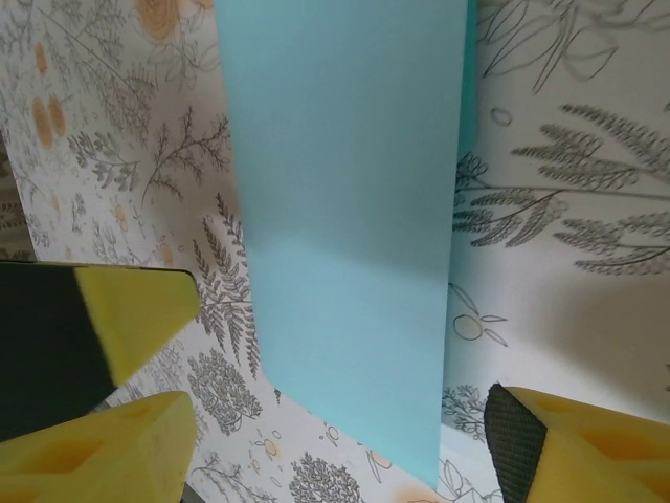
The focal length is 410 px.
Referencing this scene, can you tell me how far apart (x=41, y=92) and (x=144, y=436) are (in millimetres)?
342

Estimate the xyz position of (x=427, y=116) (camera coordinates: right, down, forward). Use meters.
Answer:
(0.023, -0.035, 0.105)

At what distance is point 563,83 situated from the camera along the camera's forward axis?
3.45 inches

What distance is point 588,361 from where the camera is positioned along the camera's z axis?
0.324ft

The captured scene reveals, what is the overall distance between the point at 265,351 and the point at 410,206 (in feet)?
0.36

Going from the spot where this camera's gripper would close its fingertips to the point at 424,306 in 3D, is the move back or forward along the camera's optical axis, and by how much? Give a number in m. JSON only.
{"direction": "forward", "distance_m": 0.028}

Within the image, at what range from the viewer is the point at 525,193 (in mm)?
99

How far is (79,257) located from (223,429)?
214 mm

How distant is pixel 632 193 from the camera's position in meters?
0.08

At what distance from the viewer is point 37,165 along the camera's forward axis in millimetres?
365

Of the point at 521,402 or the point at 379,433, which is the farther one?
the point at 379,433

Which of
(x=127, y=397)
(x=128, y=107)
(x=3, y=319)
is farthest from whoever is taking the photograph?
(x=127, y=397)

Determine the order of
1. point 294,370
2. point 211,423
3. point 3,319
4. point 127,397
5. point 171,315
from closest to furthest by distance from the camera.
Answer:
point 3,319, point 171,315, point 294,370, point 211,423, point 127,397

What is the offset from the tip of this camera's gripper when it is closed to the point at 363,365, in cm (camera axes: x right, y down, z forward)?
(0.8, 0.5, 5.3)

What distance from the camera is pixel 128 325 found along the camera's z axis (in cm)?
11.9

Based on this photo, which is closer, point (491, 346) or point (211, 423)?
point (491, 346)

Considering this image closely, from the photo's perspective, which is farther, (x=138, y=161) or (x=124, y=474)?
(x=138, y=161)

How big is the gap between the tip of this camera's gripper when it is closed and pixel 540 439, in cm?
4.1

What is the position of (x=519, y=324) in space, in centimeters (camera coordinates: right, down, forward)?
(4.8, 1.9, 10.8)

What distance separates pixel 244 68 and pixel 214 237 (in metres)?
0.08

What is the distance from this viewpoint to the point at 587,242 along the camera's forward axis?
3.63 inches

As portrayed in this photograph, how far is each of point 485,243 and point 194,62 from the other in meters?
0.14

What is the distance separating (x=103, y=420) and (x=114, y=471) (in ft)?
0.05

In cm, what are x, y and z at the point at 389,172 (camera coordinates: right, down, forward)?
(1.5, -2.2, 11.7)

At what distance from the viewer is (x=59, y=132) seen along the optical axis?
0.31 metres

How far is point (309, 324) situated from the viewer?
0.16 meters

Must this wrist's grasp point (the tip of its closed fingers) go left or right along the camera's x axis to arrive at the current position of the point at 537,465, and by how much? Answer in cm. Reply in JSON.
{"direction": "right", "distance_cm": 3.4}
